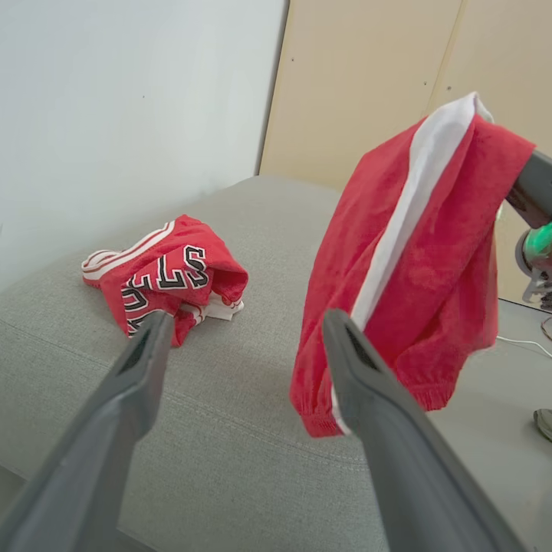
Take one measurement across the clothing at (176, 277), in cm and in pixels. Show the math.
Physical size ≈ 14.8 cm
Endpoints: (111, 312), (228, 251)
Apparent size = √((228 - 111)² + (312 - 251)²) = 132 px
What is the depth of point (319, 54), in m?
1.343
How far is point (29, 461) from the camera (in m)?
0.461
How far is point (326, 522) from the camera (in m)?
0.344
